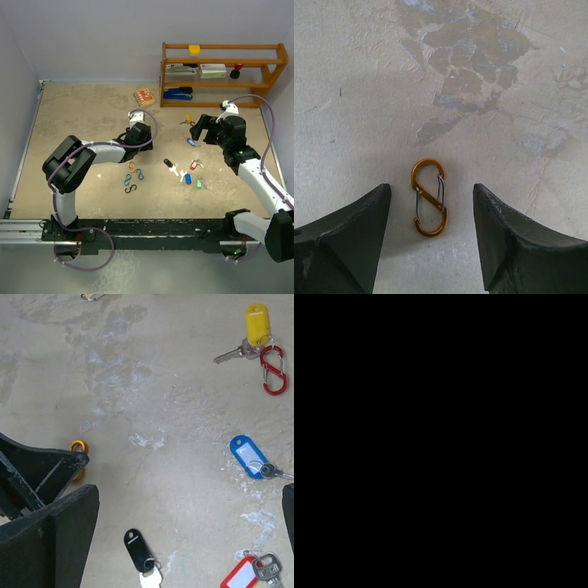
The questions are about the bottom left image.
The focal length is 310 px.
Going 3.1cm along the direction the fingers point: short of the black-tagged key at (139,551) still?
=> Yes
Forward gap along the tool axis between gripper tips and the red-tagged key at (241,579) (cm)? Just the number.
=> 1.0
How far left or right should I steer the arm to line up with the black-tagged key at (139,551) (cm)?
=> left by 5.4
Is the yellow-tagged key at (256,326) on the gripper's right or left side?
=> right
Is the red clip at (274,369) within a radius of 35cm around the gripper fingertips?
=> Yes
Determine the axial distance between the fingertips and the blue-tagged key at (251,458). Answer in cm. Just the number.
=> 10.6
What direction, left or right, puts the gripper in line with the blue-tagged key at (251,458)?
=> right
